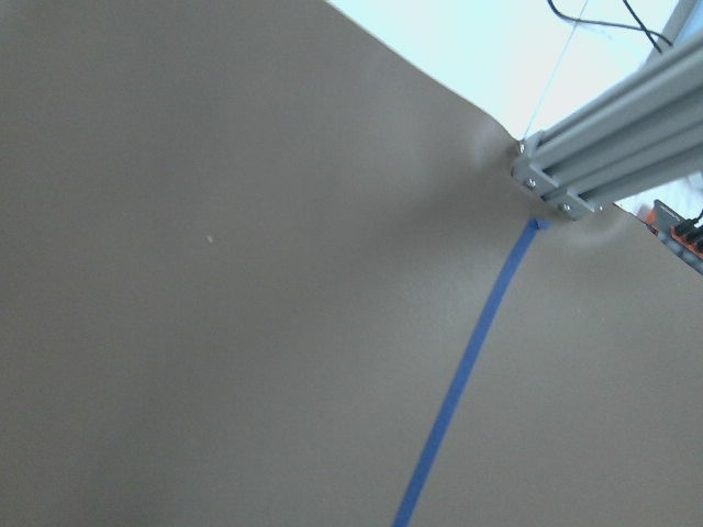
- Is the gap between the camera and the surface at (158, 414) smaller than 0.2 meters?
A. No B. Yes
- A.
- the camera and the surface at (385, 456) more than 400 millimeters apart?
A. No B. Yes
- A.
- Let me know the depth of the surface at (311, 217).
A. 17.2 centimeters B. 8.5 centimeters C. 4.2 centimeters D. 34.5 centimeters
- D.
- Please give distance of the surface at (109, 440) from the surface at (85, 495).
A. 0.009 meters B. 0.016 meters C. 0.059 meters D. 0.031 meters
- D.
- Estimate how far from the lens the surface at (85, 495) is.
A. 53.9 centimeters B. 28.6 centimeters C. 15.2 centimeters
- B.
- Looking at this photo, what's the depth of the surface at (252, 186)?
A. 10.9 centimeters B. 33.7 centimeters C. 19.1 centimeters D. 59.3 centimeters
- B.
